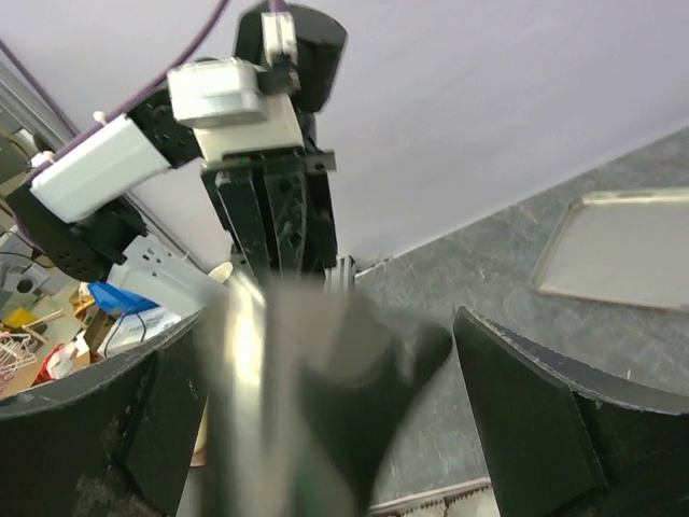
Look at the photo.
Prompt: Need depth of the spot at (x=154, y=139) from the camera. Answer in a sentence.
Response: It's 33.8cm away.

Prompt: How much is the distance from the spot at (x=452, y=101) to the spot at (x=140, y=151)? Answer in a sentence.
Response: My estimate is 49.6cm.

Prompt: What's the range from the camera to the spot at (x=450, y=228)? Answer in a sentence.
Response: It's 77.3cm away.

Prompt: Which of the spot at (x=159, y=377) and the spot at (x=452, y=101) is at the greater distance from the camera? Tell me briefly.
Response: Farther: the spot at (x=452, y=101)

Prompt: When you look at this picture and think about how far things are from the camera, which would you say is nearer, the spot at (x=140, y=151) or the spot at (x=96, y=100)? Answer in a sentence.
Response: The spot at (x=140, y=151) is closest.

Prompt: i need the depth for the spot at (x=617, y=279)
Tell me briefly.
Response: 49.2cm.

